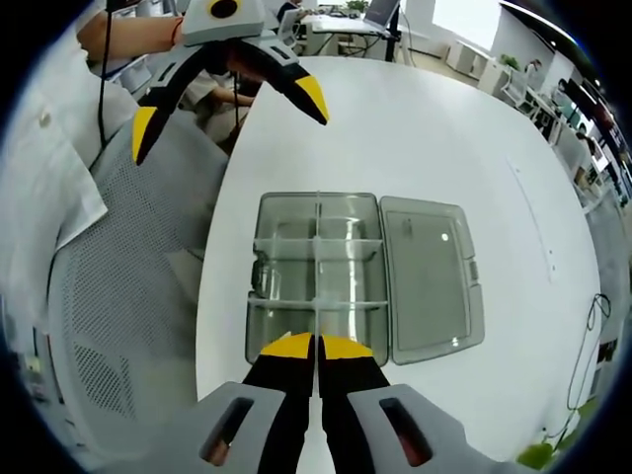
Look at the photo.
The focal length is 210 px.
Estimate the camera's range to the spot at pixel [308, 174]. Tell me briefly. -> About 26.9 centimetres.
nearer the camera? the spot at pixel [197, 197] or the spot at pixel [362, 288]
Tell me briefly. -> I'd say the spot at pixel [362, 288].
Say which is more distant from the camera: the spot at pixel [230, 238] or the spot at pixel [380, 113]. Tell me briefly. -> I'd go with the spot at pixel [380, 113].
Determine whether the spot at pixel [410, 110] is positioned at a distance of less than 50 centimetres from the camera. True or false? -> true
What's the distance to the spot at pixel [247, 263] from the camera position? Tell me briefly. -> It's about 22.2 centimetres away.
